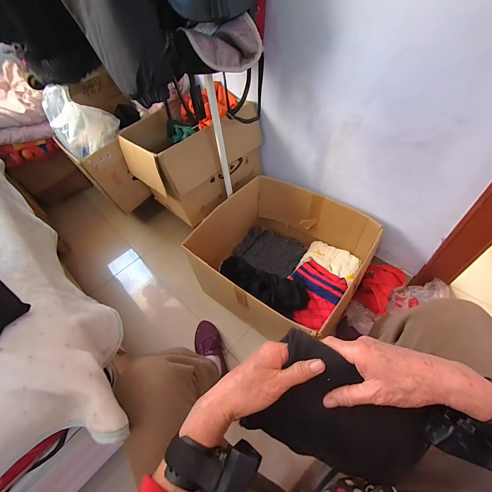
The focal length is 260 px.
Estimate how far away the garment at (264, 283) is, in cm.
86.6
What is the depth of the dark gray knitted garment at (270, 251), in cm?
107.8
